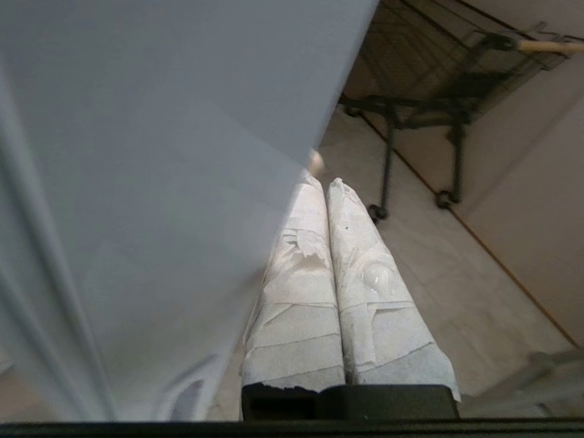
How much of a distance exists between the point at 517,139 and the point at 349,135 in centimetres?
87.3

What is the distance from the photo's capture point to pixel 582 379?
1084mm

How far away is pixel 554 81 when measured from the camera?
143.9 centimetres

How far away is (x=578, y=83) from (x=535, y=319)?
3.284ft

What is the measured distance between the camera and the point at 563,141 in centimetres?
148.2

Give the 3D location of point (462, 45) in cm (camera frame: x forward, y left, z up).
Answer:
(126.8, -55.1, 55.9)

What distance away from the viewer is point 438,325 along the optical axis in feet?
5.27

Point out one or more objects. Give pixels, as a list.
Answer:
- wheeled wire cart (446,90)

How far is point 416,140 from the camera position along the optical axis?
6.685 ft

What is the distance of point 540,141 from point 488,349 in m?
0.86

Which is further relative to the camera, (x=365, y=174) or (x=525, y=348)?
(x=365, y=174)

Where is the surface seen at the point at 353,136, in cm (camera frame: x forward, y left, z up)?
(223.7, -34.7, 46.8)

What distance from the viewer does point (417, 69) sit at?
1.49 m

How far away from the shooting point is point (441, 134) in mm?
1913

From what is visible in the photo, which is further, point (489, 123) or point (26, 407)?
point (489, 123)

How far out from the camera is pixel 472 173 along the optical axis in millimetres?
1849

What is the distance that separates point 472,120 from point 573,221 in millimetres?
575

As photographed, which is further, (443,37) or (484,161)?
(484,161)
